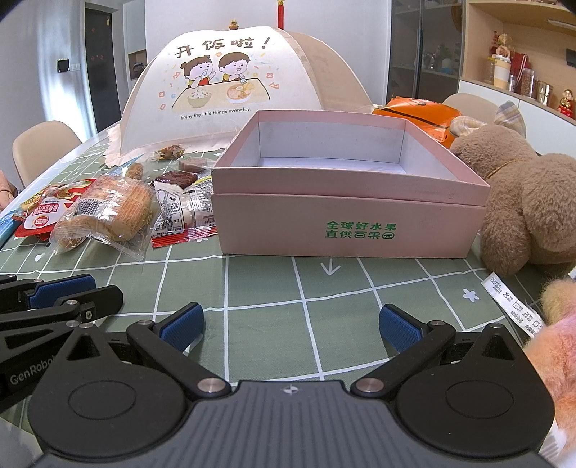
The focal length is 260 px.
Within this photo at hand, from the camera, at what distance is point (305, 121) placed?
30.9 cm

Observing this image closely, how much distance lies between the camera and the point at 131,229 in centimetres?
19.1

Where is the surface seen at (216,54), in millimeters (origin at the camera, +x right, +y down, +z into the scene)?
(-133, -332, 378)

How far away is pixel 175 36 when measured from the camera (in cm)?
133.5

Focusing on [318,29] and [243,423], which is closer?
[243,423]

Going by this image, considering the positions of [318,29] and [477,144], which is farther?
[318,29]

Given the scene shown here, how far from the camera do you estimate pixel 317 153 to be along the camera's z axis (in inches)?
13.06

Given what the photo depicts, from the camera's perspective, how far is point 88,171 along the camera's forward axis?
35.8cm

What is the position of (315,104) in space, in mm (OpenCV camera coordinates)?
(38, -223, 393)

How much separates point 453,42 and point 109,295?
1.708 m

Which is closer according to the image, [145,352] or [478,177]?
[145,352]

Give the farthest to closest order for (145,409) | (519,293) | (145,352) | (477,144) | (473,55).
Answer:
(473,55) > (477,144) > (519,293) > (145,352) > (145,409)

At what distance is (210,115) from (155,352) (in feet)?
1.351

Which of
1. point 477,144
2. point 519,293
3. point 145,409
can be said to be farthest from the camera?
point 477,144

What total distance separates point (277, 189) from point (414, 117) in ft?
1.039

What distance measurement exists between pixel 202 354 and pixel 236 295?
0.152 feet

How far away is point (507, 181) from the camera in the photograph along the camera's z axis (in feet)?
0.545

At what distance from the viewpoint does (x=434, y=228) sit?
0.173 meters

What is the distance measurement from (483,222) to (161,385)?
231 mm

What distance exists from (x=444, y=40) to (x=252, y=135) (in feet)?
5.087

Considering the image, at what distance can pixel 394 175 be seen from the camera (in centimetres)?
15.3

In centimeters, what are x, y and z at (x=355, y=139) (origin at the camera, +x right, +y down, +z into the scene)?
(8.2, -13.1, 32.0)

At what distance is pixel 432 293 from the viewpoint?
0.534ft
